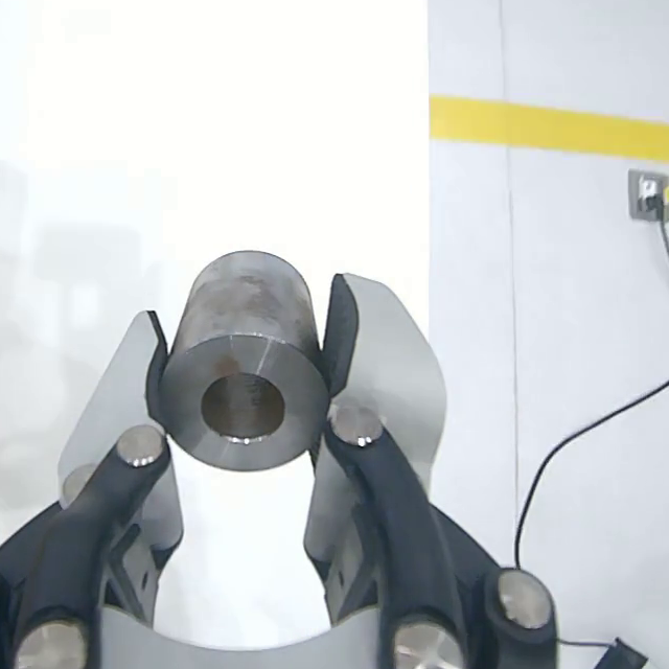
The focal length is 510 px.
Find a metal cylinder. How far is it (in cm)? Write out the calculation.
Location: (243, 379)
Opposite edges: (163, 376), (319, 348)
Apparent span = √((319 − 163)² + (376 − 348)²) = 158 px
True span ≈ 3.3 cm
Distance = focal length × true span ÷ apparent span = 510 × 3.3 ÷ 158 = 10.7 cm
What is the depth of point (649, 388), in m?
1.085
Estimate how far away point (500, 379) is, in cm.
102.2
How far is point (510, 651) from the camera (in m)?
0.064
